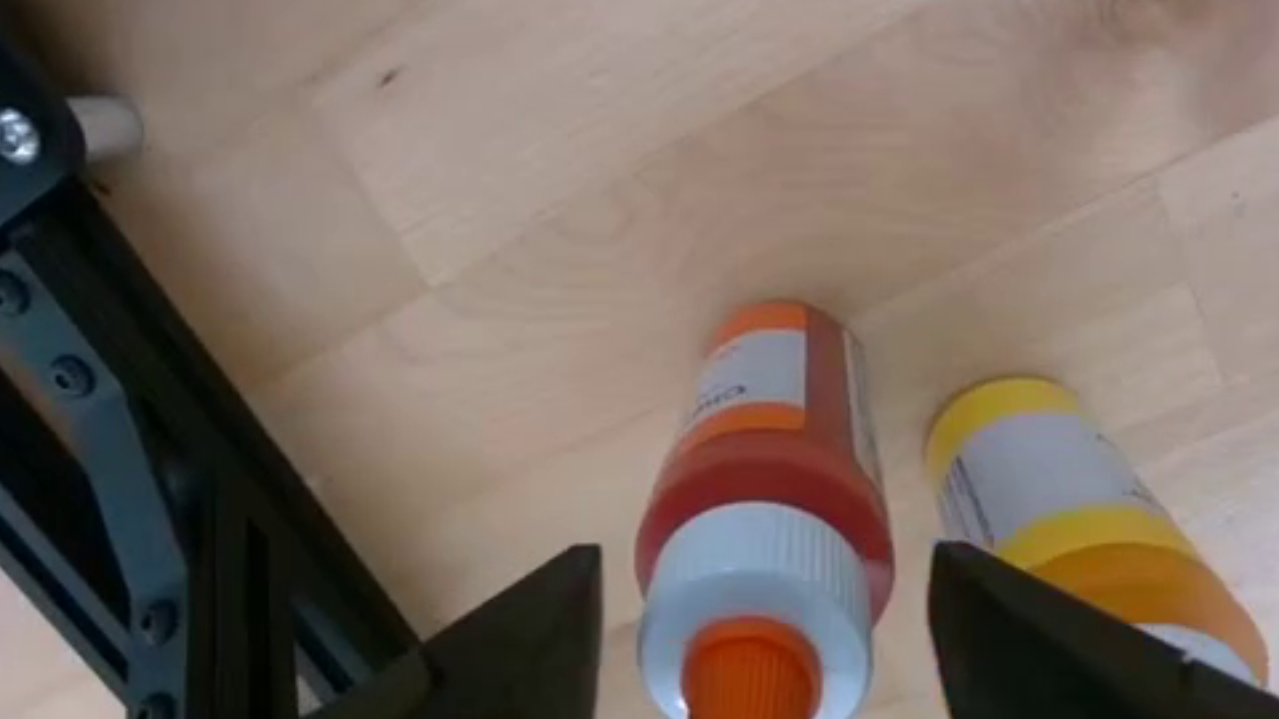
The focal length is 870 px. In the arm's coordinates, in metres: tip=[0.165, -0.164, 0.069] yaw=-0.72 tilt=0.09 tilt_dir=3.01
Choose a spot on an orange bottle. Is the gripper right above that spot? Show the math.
Orange bottle: at (760, 541)
Going straight down, the gripper lands at: (740, 580)
Gap right in the image ≈ 0.002 m
Gap up in the image ≈ 0.010 m
Image right, in the arm's axes = (cos(yaw), sin(yaw)) = (cos(-0.72), sin(-0.72)) = (0.752, -0.659)
Image up, in the arm's axes = (-sin(yaw), cos(yaw)) = (0.659, 0.752)
Move = gap right × image right + gap up × image up = 0.002 × (0.752, -0.659) + 0.010 × (0.659, 0.752) = (0.008, 0.006) m
Goal = tip + move = (0.165, -0.164) + (0.008, 0.006) = (0.173, -0.158) m
Distance to move = √(0.008² + 0.006²) = 0.010 m
Lined up (within 0.02 m)? 0.010 < 0.02, so yes
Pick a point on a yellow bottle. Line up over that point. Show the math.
Yellow bottle: at (1077, 533)
Going straight down, the gripper lands at: (740, 580)
Gap right in the image ≈ 0.048 m
Gap up in the image ≈ -0.002 m
Image right, in the arm's axes = (cos(yaw), sin(yaw)) = (cos(-0.72), sin(-0.72)) = (0.752, -0.659)
Image up, in the arm's axes = (-sin(yaw), cos(yaw)) = (0.659, 0.752)
Move = gap right × image right + gap up × image up = 0.048 × (0.752, -0.659) + (-0.002) × (0.659, 0.752) = (0.035, -0.033) m
Goal = tip + move = (0.165, -0.164) + (0.035, -0.033) = (0.200, -0.197) m
Distance to move = √(0.035² + (-0.033)²) = 0.048 m
Lined up to begin with (within 0.02 m)? 0.048 ≥ 0.02, so no
